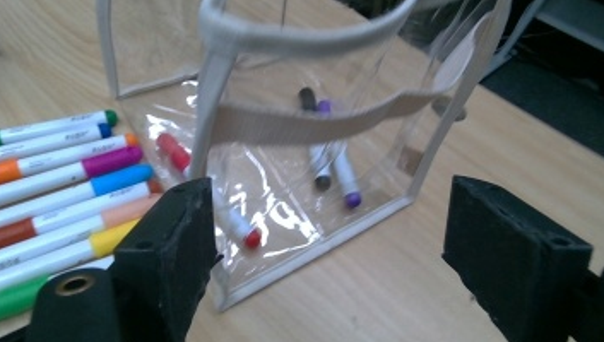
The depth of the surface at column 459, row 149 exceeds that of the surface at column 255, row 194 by 3 in.
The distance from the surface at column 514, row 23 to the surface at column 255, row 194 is 83 in.
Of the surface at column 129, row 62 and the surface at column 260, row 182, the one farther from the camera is the surface at column 129, row 62.
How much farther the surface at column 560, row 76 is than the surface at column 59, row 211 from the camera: 63 in.
